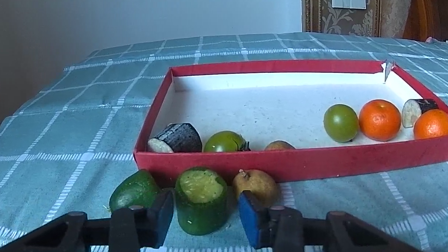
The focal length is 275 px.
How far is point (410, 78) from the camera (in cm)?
28.7
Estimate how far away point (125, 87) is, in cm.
39.6
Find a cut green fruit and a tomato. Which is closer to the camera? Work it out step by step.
Cut green fruit: pixel (202, 201), depth ≈ 15.8 cm
Tomato: pixel (224, 142), depth ≈ 20.0 cm
Depths: 15.8 < 20.0
Answer: cut green fruit
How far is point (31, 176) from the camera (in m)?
0.227
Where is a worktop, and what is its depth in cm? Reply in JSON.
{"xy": [42, 138], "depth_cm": 29.0}
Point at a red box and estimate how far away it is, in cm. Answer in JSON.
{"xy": [288, 163], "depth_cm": 18.8}
